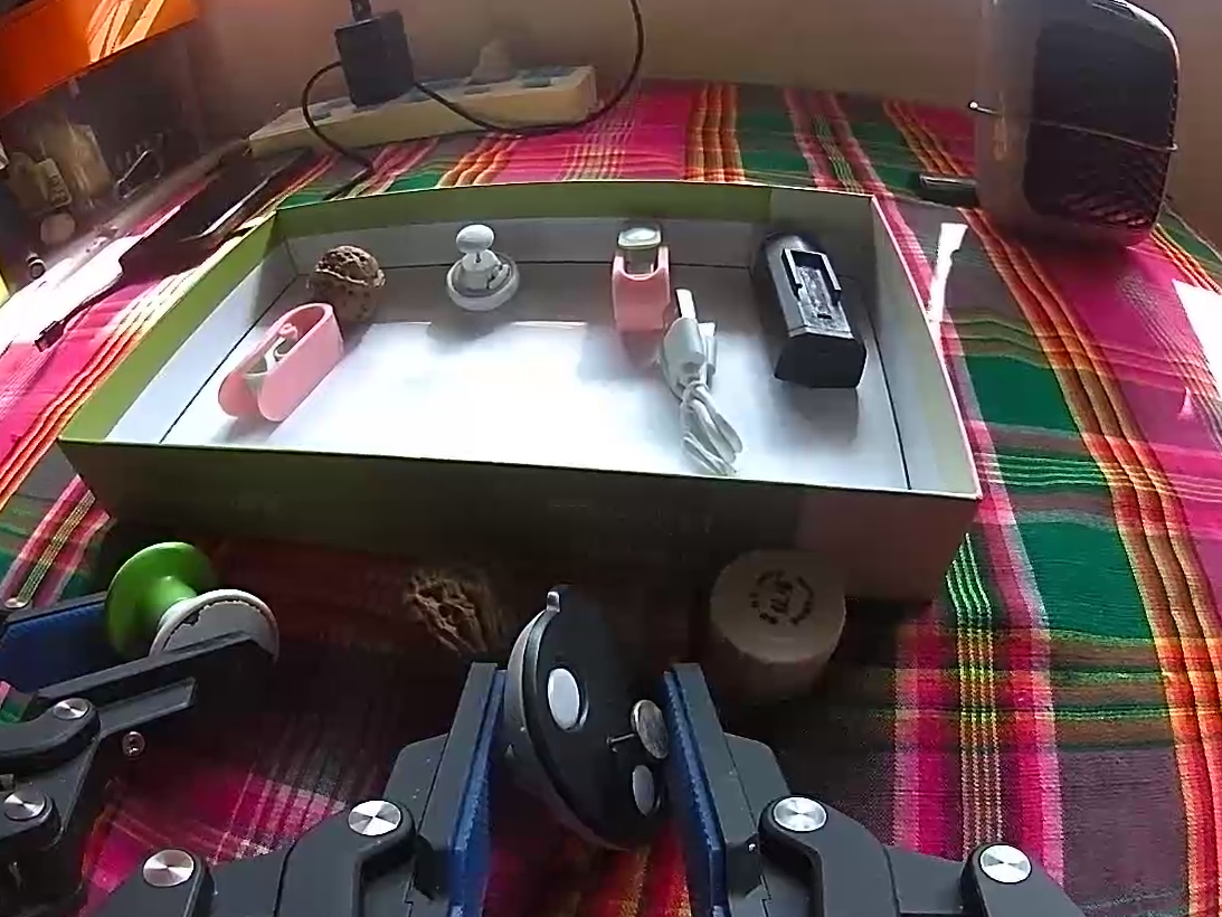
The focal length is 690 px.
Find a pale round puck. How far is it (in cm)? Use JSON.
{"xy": [777, 603], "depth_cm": 12.8}
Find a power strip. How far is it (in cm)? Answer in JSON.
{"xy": [547, 93], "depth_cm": 38.0}
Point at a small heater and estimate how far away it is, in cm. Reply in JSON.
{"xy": [1074, 103], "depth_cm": 20.3}
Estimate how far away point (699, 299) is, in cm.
23.0
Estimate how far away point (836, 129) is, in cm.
37.1
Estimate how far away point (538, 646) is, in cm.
10.3
